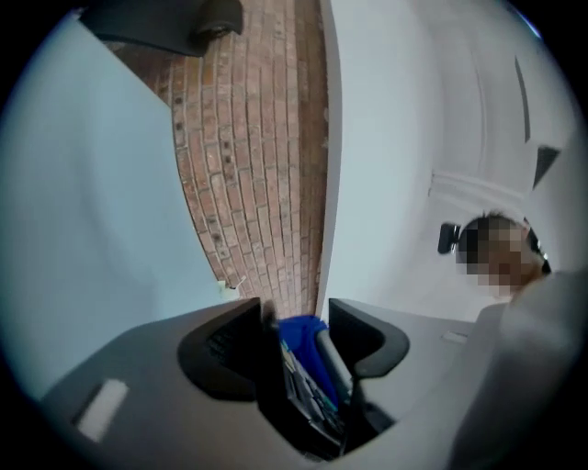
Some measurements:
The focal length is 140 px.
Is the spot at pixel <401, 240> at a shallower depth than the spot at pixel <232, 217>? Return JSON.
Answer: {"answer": false}
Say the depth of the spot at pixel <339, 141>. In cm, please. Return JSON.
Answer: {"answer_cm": 53.2}
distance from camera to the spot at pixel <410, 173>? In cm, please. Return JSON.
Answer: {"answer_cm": 81.4}
